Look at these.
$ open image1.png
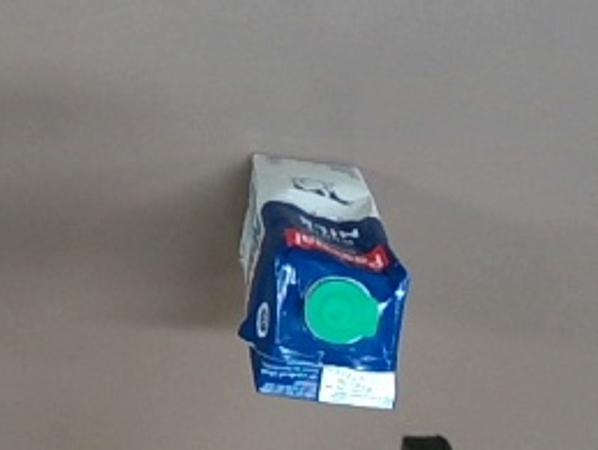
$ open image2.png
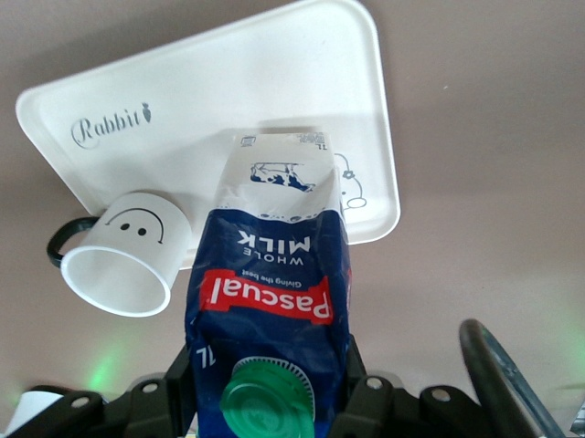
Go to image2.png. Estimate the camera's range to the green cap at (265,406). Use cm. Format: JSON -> {"result_cm": 11.8}
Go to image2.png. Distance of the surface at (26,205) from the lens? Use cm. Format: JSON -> {"result_cm": 38.6}
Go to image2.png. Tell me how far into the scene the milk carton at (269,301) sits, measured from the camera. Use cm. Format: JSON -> {"result_cm": 13.8}
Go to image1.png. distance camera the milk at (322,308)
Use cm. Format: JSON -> {"result_cm": 44.5}
